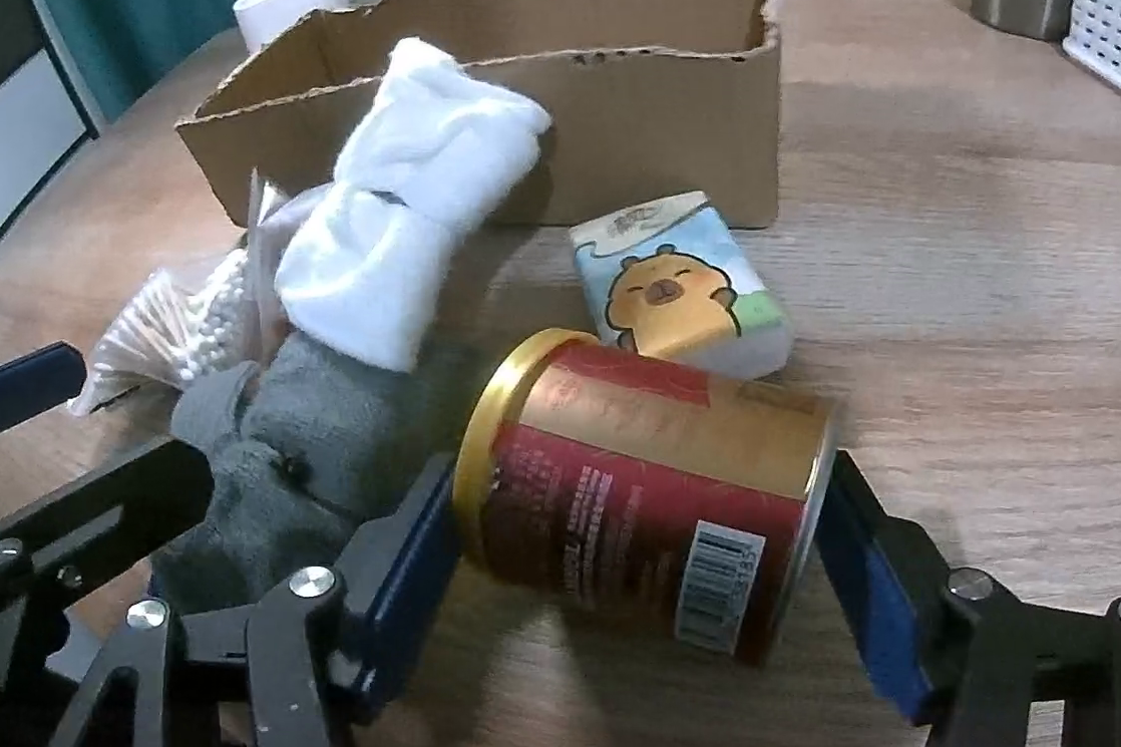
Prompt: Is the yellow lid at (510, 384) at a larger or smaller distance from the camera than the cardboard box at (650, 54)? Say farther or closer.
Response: closer

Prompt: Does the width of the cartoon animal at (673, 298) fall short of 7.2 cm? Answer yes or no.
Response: yes

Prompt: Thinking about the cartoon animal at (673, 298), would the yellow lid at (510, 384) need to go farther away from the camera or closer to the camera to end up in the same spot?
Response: farther

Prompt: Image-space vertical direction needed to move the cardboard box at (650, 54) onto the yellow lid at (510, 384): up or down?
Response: down

